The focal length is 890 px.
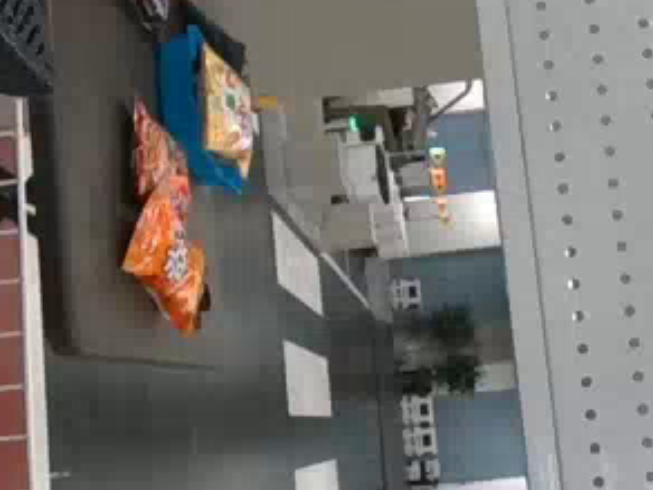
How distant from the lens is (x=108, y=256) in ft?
4.28

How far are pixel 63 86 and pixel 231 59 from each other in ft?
2.06

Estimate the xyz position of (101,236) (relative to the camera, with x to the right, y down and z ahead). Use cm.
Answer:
(-31.5, -1.0, 129.0)

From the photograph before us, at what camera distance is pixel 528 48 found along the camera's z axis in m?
0.45

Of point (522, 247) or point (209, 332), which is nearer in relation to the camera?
point (522, 247)

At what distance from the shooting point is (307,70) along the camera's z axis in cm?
227.3

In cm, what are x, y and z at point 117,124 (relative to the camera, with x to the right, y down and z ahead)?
(-31.8, -18.3, 141.2)

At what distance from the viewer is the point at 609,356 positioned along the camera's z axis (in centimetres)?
40.8

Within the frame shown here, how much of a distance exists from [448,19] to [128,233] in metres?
1.01

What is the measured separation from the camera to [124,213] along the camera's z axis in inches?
54.52

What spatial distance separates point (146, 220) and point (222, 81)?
436mm

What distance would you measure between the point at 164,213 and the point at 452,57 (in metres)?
1.05

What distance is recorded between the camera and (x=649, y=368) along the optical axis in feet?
1.32

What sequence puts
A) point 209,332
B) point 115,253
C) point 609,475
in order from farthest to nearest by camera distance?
point 209,332, point 115,253, point 609,475

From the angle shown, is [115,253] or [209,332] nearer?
[115,253]

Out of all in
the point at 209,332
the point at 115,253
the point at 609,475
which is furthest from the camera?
the point at 209,332

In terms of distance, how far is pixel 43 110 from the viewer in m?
1.22

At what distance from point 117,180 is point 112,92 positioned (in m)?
0.14

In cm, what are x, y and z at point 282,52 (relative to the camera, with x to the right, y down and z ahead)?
(-10.0, -46.1, 219.6)

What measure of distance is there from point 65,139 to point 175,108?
0.42 m

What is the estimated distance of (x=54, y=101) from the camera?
1226 mm

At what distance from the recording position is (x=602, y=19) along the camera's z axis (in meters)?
0.45
